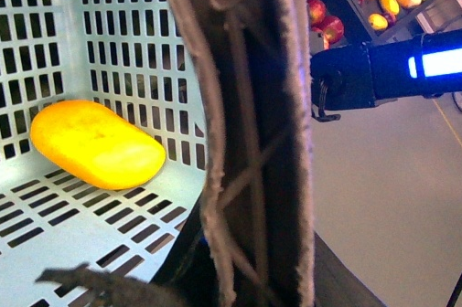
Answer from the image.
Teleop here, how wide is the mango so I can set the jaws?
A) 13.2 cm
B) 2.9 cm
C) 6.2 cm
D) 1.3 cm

C

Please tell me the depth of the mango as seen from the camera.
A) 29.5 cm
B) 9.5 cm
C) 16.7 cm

A

